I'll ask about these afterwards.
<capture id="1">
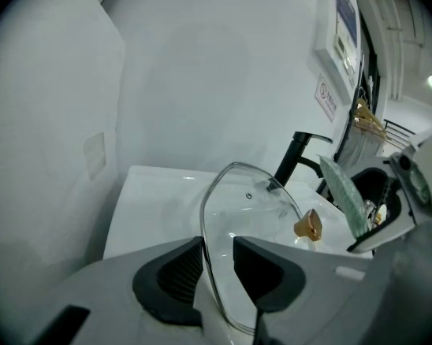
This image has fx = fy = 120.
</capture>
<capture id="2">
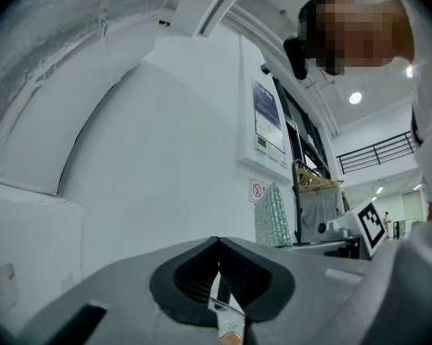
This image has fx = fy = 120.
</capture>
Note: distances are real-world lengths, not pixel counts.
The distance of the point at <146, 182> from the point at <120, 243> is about 18.5 centimetres.
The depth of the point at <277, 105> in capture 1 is 30.3 centimetres.
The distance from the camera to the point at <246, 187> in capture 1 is 29.7 centimetres.
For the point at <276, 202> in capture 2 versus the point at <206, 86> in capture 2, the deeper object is the point at <206, 86> in capture 2.
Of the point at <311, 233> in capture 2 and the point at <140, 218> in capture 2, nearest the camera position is the point at <140, 218> in capture 2.
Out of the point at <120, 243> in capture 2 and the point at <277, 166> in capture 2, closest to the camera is the point at <120, 243> in capture 2.
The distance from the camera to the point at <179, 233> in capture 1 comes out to 13.5 centimetres.
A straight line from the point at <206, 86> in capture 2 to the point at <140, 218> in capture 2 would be 67.6 centimetres long.
